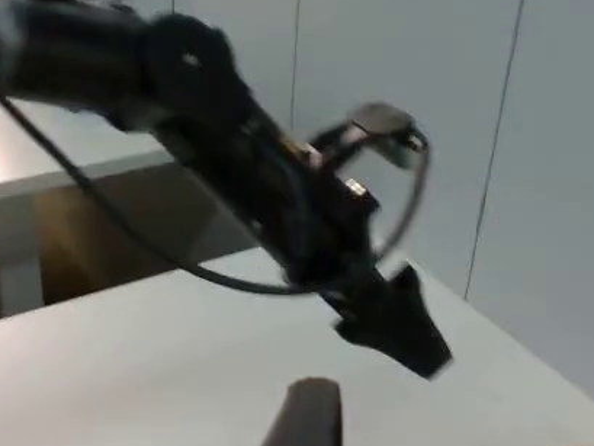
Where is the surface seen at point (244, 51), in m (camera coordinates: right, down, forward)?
(-0.082, -0.269, 1.387)

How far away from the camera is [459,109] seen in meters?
1.006

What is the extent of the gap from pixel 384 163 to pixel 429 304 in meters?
0.213

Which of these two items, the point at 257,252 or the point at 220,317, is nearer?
the point at 220,317

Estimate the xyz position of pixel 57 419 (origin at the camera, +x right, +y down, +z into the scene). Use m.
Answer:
(-0.221, 0.182, 0.842)

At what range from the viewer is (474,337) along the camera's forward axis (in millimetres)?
989

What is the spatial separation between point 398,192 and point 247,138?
67.8 centimetres

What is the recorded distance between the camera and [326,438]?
0.311 ft

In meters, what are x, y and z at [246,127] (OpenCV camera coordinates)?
(-0.028, -0.053, 0.484)

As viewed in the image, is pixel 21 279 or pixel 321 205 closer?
pixel 321 205

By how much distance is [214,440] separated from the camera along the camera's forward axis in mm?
828

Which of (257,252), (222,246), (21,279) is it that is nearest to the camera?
(257,252)

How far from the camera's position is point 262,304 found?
1.017m

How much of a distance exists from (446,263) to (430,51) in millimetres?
263

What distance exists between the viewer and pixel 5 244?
1.264m

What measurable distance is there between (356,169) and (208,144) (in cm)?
74.8

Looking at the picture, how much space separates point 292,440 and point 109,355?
33.80 inches

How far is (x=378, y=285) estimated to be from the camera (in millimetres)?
501

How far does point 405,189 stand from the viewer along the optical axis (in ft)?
3.702

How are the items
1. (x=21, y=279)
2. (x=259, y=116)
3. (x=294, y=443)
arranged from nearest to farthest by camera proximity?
(x=294, y=443)
(x=259, y=116)
(x=21, y=279)

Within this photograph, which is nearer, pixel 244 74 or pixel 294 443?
pixel 294 443

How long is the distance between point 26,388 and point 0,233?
43.2 centimetres

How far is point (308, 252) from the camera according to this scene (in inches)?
20.02
